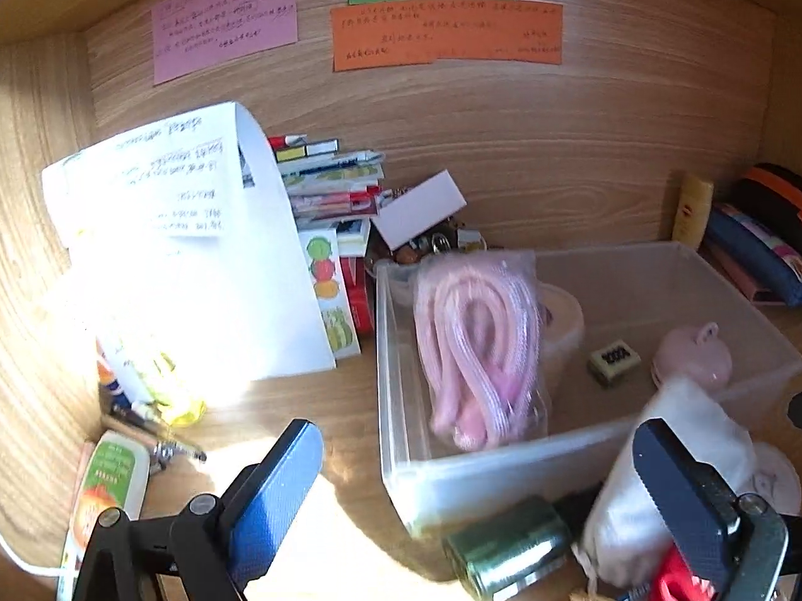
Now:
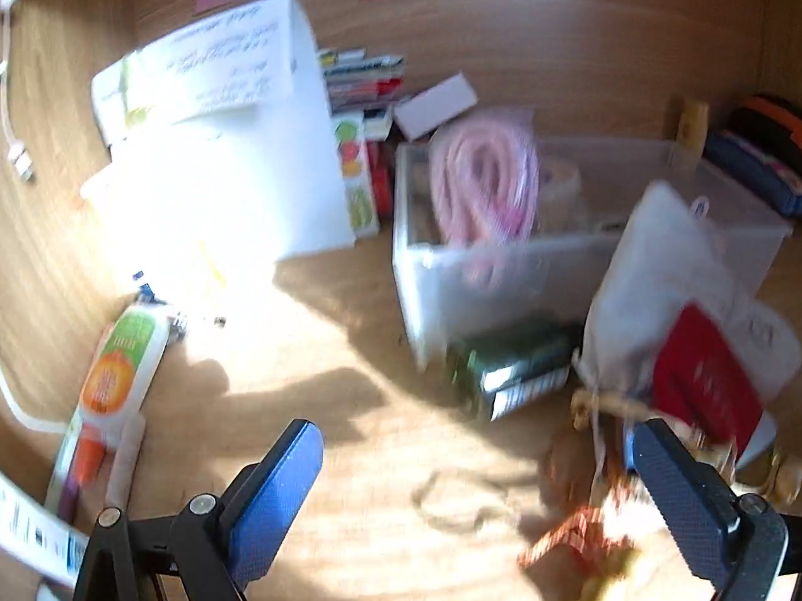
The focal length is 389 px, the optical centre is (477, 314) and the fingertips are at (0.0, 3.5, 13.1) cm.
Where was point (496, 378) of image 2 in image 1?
[495, 576]
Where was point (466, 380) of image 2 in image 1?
[465, 574]
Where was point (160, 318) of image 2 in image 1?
[139, 451]
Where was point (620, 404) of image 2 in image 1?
out of view
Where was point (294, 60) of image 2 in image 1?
[252, 174]
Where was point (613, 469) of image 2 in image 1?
out of view
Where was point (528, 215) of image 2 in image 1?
[526, 382]
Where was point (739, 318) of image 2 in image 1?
[742, 474]
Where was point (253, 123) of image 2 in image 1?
[213, 243]
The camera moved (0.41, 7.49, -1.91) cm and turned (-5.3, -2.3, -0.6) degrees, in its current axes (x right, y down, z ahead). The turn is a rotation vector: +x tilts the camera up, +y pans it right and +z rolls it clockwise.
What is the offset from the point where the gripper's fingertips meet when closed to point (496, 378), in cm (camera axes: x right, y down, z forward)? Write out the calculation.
Match in image 1: (495, 576)
Lens distortion: too large to triangulate
Depth ≈ 17.1 cm
Right of the camera = (x − centre x) × depth / focal length = (496 − 477) × 17.1 / 389 = 0.8 cm
Down from the camera = (y − centre y) × depth / focal length = (378 − 314) × 17.1 / 389 = 2.8 cm
Offset = (right, down, depth) − fingertips = (0.8, 2.8, 17.1) − (0.0, 3.5, 13.1) = (0.8, -0.7, 4.0) cm
Between the fingers? no
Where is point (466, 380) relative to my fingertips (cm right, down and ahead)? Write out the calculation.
Match in image 1: (465, 574)
Lens distortion: too large to triangulate
Depth ≈ 18.1 cm
Right of the camera = (x − centre x) × depth / focal length = (466 − 477) × 18.1 / 389 = -0.5 cm
Down from the camera = (y − centre y) × depth / focal length = (380 − 314) × 18.1 / 389 = 3.1 cm
Offset = (right, down, depth) − fingertips = (-0.5, 3.1, 18.1) − (0.0, 3.5, 13.1) = (-0.5, -0.4, 5.0) cm
Between the fingers? no
